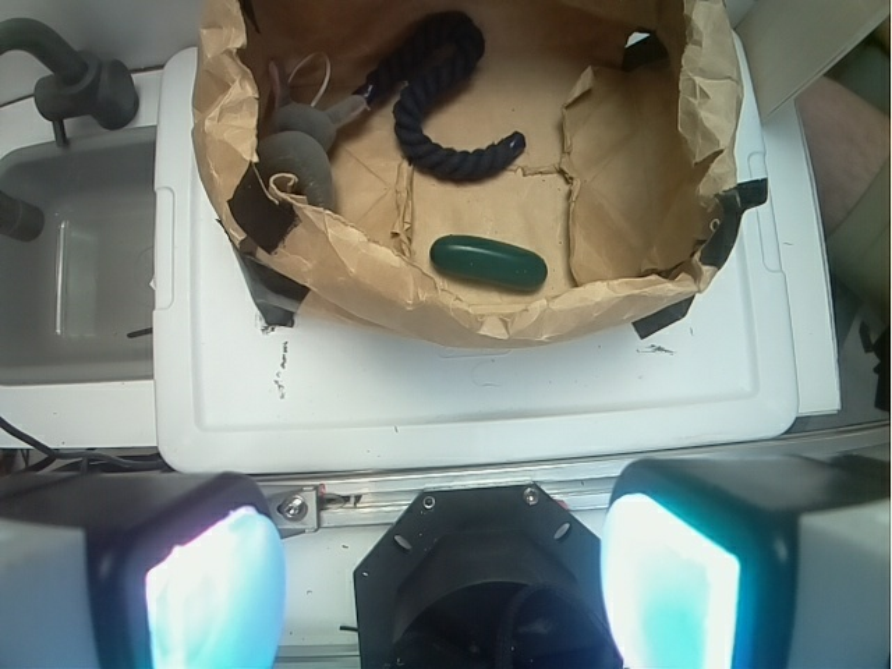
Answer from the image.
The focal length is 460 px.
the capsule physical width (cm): 3.0
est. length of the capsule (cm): 7.2
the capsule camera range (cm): 27.5
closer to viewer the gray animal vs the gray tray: gray animal
